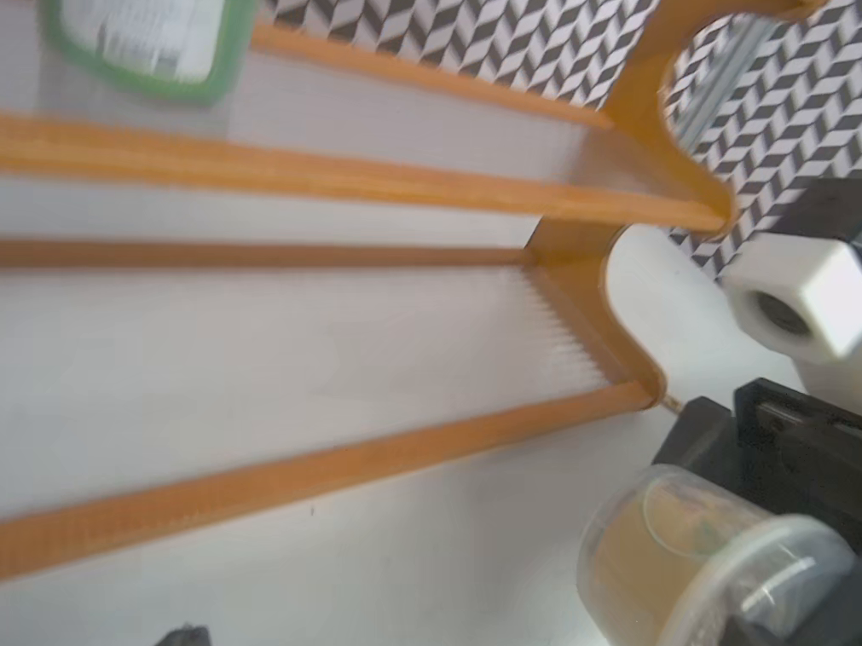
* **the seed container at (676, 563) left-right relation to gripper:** Right
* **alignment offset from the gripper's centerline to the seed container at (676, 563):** Right: 2.8 in, down: 1.9 in
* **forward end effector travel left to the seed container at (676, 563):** 2.1 in
